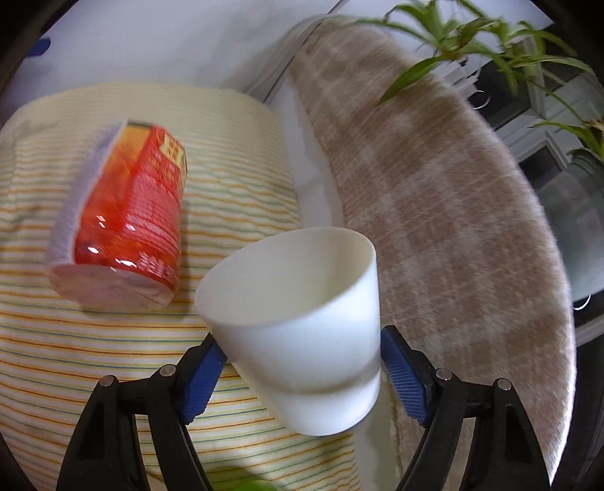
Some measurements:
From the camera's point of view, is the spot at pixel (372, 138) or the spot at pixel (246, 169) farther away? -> The spot at pixel (246, 169)
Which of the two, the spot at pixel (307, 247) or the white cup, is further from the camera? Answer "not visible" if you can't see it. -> The spot at pixel (307, 247)
